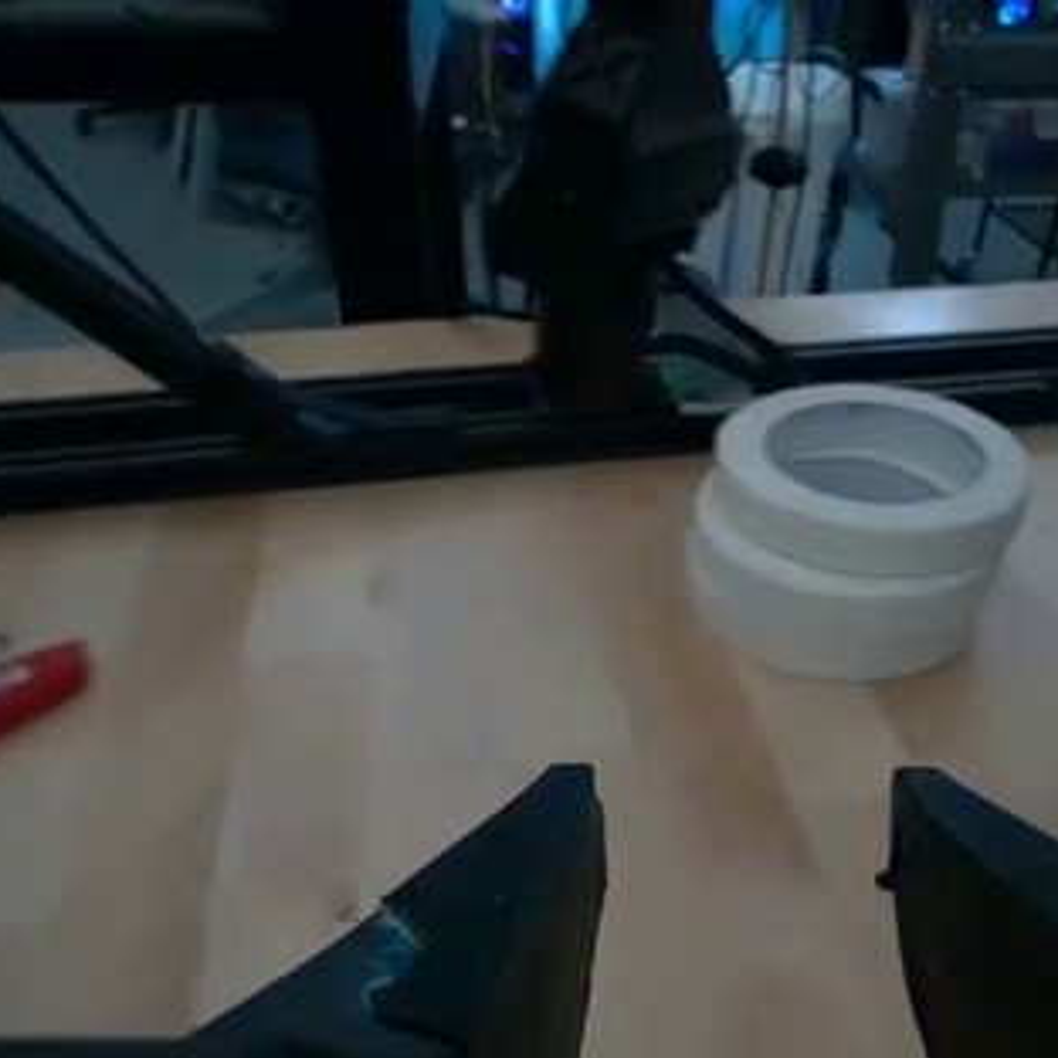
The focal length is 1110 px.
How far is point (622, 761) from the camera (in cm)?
35.6
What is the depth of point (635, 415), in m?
0.511
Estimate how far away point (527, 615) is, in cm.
41.8
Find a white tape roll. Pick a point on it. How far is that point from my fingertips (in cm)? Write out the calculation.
Where the fingertips would meet: pixel (745, 803), depth ≈ 10.9 cm
White tape roll: pixel (869, 473), depth ≈ 43.6 cm
Ahead = object depth − fingertip depth = 43.6 − 10.9 = 32.7 cm
Right of the fingertips ≈ 8.1 cm
Down from the fingertips ≈ -7.5 cm
Straight-line distance = √(ahead² + right² + down²) = √(32.7² + 8.1² + (-7.5)²) = 34.5 cm
